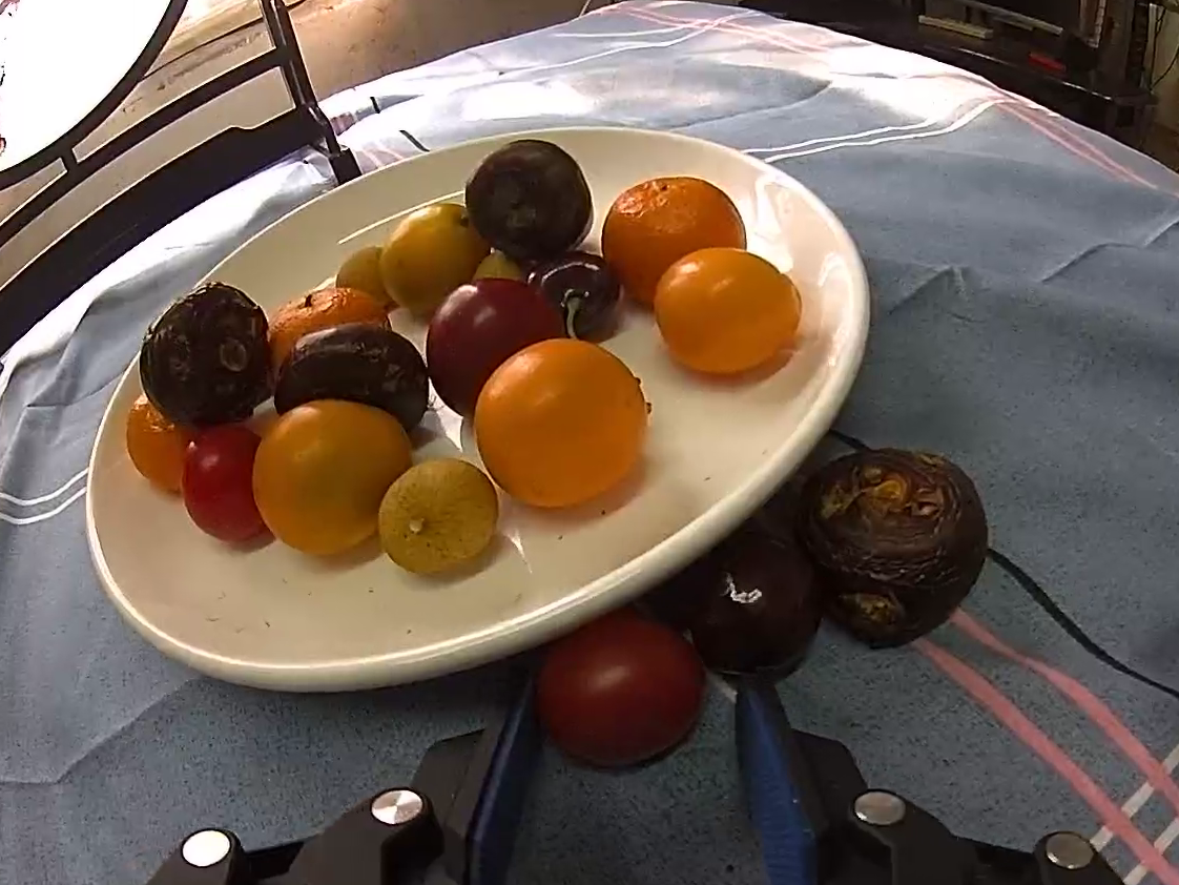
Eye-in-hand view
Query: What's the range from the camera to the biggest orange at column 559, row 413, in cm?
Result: 13.5 cm
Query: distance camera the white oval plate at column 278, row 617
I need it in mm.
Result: 142 mm
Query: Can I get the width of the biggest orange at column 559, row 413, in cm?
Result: 3.9 cm
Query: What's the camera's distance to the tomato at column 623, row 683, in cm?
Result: 11.2 cm
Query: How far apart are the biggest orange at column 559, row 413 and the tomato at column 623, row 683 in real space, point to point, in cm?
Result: 5.8 cm
